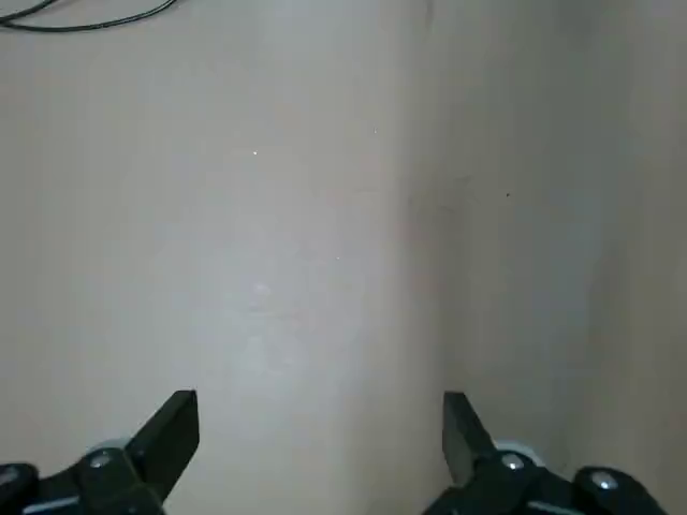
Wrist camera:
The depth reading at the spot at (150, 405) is 590 millimeters.
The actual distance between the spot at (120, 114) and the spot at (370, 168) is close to 337 millimeters.
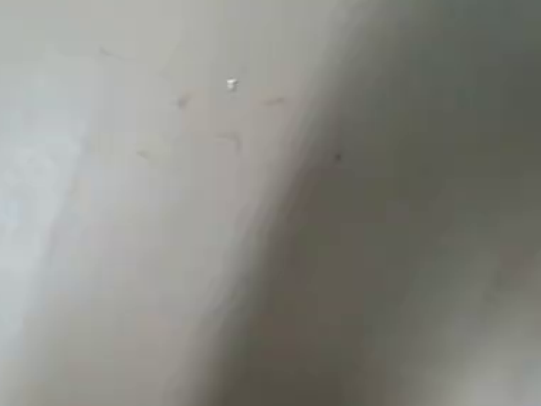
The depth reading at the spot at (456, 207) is 444 millimeters.
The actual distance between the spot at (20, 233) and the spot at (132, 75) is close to 152 millimeters.
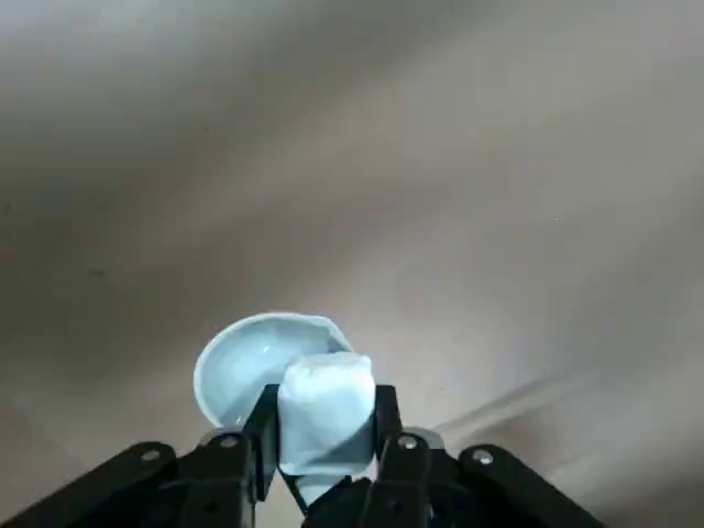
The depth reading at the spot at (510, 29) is 317 millimeters.
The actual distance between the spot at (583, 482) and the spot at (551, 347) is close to 193 millimeters.
